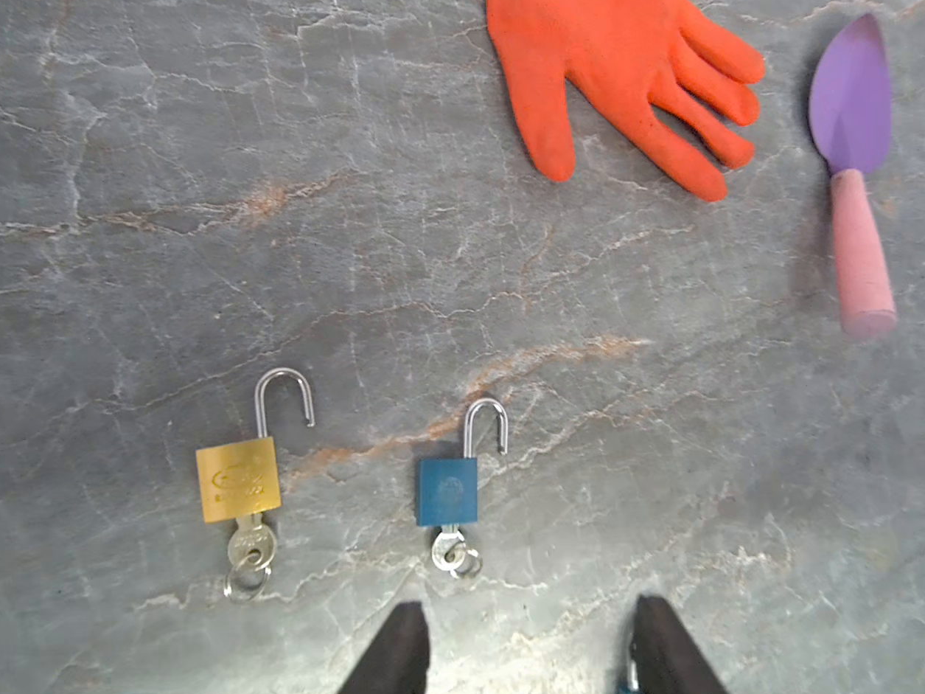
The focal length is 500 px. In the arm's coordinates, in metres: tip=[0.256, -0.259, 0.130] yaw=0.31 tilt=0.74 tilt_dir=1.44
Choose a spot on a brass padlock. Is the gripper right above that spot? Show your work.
Brass padlock: at (239, 482)
Going straight down, the gripper lands at: (410, 537)
Gap right in the picture ≈ -0.062 m
Gap up in the picture ≈ 0.022 m
Picture right, in the arm's axes = (cos(yaw), sin(yaw)) = (cos(0.31), sin(0.31)) = (0.952, 0.305)
Picture up, in the arm's axes = (-sin(yaw), cos(yaw)) = (-0.305, 0.952)
Move = gap right * picture right + gap up * picture up = -0.062 * (0.952, 0.305) + 0.022 * (-0.305, 0.952) = (-0.066, 0.002) m
New position = tip + move = (0.256, -0.259) + (-0.066, 0.002) = (0.190, -0.257) m
Distance to move = sqrt((-0.066)^2 + 0.002^2) = 0.066 m
Lined up (within 0.02 m)? 0.066 >= 0.02, so no
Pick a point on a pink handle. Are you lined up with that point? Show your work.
Pink handle: at (863, 279)
Going straight down, the gripper lands at: (410, 537)
Gap right in the picture ≈ 0.235 m
Gap up in the picture ≈ 0.118 m
Picture right, in the arm's axes = (cos(yaw), sin(yaw)) = (cos(0.31), sin(0.31)) = (0.952, 0.305)
Picture up, in the arm's axes = (-sin(yaw), cos(yaw)) = (-0.305, 0.952)
Move = gap right * picture right + gap up * picture up = 0.235 * (0.952, 0.305) + 0.118 * (-0.305, 0.952) = (0.188, 0.184) m
New position = tip + move = (0.256, -0.259) + (0.188, 0.184) = (0.444, -0.075) m
Distance to move = sqrt(0.188^2 + 0.184^2) = 0.263 m
Lined up (within 0.02 m)? 0.263 >= 0.02, so no
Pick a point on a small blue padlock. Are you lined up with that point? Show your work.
Small blue padlock: at (446, 476)
Going straight down, the gripper lands at: (410, 537)
Gap right in the picture ≈ 0.011 m
Gap up in the picture ≈ 0.023 m
Picture right, in the arm's axes = (cos(yaw), sin(yaw)) = (cos(0.31), sin(0.31)) = (0.952, 0.305)
Picture up, in the arm's axes = (-sin(yaw), cos(yaw)) = (-0.305, 0.952)
Move = gap right * picture right + gap up * picture up = 0.011 * (0.952, 0.305) + 0.023 * (-0.305, 0.952) = (0.003, 0.025) m
New position = tip + move = (0.256, -0.259) + (0.003, 0.025) = (0.259, -0.234) m
Distance to move = sqrt(0.003^2 + 0.025^2) = 0.025 m
Lined up (within 0.02 m)? 0.025 >= 0.02, so no
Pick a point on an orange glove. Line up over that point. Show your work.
Orange glove: at (593, 21)
Going straight down, the gripper lands at: (410, 537)
Gap right in the picture ≈ 0.076 m
Gap up in the picture ≈ 0.227 m
Picture right, in the arm's axes = (cos(yaw), sin(yaw)) = (cos(0.31), sin(0.31)) = (0.952, 0.305)
Picture up, in the arm's axes = (-sin(yaw), cos(yaw)) = (-0.305, 0.952)
Move = gap right * picture right + gap up * picture up = 0.076 * (0.952, 0.305) + 0.227 * (-0.305, 0.952) = (0.003, 0.239) m
New position = tip + move = (0.256, -0.259) + (0.003, 0.239) = (0.259, -0.020) m
Distance to move = sqrt(0.003^2 + 0.239^2) = 0.239 m
Lined up to begin with (within 0.02 m)? 0.239 >= 0.02, so no
